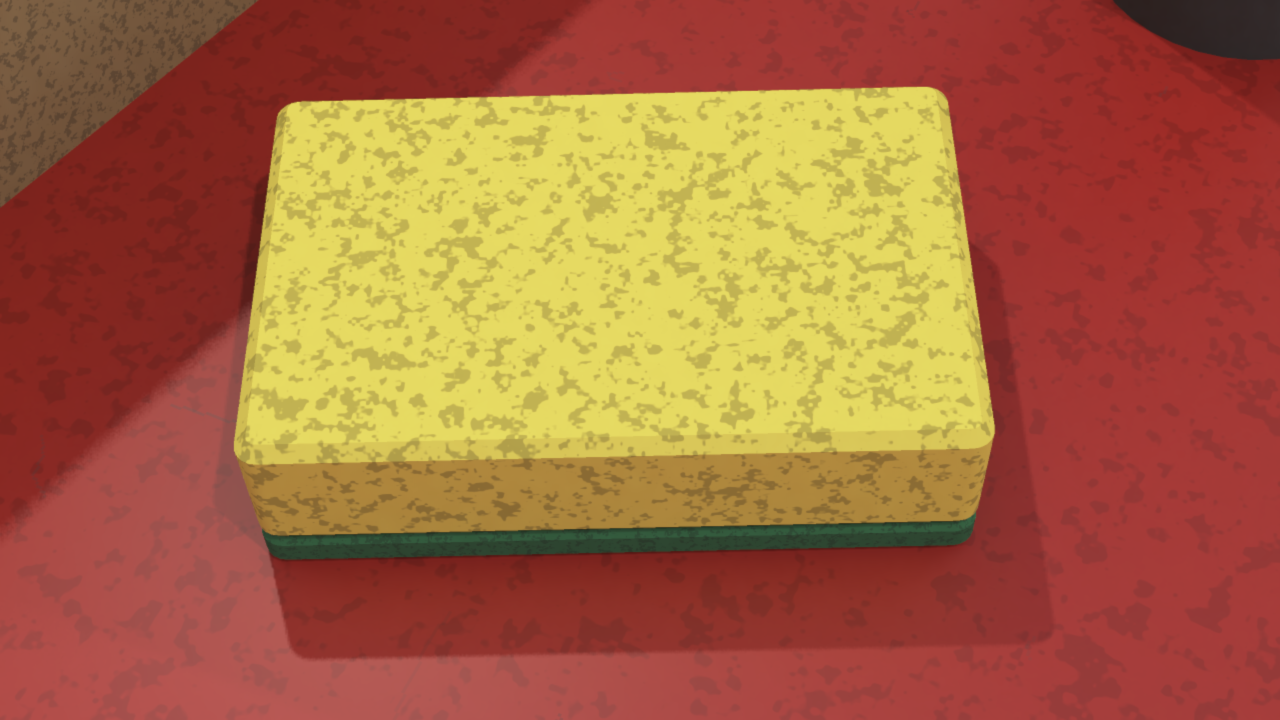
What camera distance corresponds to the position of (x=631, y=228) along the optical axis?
0.966ft

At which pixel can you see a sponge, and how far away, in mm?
[614,326], 283 mm

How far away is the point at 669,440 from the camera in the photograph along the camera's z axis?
0.272m

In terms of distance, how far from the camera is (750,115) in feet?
1.009

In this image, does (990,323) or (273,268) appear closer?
(273,268)

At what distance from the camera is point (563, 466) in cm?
27.4

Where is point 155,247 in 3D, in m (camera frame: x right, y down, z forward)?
(-0.082, -0.019, 0.332)

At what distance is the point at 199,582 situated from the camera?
29.3 cm

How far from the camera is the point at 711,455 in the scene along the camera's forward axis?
0.895 ft

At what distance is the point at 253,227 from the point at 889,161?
0.360 feet

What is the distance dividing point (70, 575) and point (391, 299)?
6.5 centimetres

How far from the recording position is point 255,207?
1.105 ft

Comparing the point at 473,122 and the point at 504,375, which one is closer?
the point at 504,375

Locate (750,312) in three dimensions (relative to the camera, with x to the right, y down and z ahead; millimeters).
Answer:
(16, -7, 284)

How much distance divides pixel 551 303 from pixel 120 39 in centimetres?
10.7

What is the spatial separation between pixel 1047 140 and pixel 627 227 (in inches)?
3.51

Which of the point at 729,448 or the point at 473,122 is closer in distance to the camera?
the point at 729,448

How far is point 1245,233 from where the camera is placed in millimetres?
329
